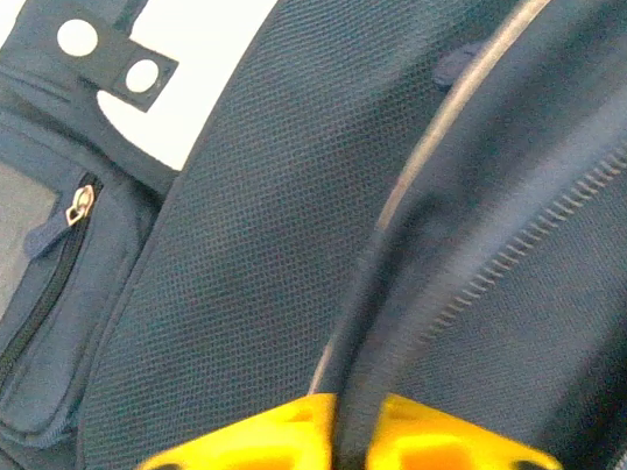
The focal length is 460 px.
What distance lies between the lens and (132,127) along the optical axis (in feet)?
0.589

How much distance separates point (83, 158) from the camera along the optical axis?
0.665 feet

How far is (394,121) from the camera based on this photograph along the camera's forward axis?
14.3 cm

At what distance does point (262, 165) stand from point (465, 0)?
0.083 meters

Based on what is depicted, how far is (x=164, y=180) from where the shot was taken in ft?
0.573

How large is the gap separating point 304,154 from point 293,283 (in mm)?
41

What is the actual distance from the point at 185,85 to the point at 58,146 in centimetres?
7.6

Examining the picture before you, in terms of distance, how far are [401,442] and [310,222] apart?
86mm

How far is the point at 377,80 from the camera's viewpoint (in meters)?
0.143

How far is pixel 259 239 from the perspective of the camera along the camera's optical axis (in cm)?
14.7

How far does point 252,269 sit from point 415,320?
9.0 cm

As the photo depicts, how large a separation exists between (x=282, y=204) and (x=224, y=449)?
0.088 meters

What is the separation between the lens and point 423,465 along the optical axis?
0.230 ft

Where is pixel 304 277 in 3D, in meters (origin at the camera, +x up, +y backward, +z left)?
(-0.014, -0.146, 0.003)

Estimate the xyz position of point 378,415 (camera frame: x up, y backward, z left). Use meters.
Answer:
(-0.027, -0.068, -0.010)

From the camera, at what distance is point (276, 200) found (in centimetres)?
14.6

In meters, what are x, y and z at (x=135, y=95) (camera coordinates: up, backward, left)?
(0.054, -0.182, 0.070)

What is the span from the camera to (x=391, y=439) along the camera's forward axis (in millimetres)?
69
